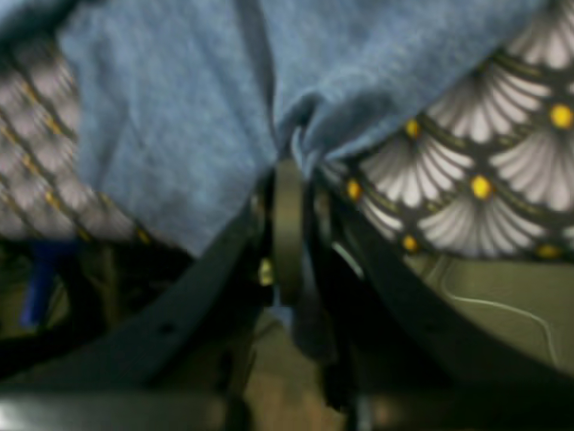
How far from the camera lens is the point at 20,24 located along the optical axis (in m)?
0.174

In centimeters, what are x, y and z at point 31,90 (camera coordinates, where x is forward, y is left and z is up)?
(17.6, 13.3, 6.5)

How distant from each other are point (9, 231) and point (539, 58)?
0.832 ft

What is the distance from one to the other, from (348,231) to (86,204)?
0.139 meters

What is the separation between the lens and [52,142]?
17.1 centimetres

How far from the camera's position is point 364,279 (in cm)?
7.1

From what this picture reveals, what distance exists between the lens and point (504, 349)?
52 mm

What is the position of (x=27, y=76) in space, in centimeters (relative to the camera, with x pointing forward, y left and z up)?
(17.7, 13.5, 7.3)

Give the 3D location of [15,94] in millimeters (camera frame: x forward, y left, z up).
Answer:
(181, 144, 65)

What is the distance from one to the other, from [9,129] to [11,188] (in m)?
0.032

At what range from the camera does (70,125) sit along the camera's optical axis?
16.5 centimetres

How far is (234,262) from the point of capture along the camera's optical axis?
76 mm

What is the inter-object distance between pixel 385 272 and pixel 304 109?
6.0 cm

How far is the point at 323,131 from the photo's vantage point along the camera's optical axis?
10.3 centimetres

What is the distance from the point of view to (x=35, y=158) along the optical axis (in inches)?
6.94

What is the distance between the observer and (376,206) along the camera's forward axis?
11.2 cm

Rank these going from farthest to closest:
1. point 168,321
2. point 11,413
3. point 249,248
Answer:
point 249,248 → point 168,321 → point 11,413

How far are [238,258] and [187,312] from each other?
0.77 inches

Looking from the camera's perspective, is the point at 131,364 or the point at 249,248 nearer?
the point at 131,364

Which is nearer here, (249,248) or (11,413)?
(11,413)

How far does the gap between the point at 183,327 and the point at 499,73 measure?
0.107 metres

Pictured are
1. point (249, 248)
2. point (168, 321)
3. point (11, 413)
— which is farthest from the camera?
point (249, 248)

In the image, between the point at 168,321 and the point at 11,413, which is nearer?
the point at 11,413
